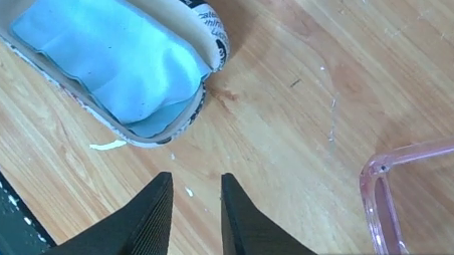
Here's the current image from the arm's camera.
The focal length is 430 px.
Is the gripper going to be short of the light blue cloth at (140, 70) even after moving 30 centimetres in the direction it points? Write 1 for yes and 0 for no. 0
How far left/right must the TCP travel to sit in line with the light blue cloth at (140, 70)? Roughly is fine. Say it as you would aloud. Four centimetres left
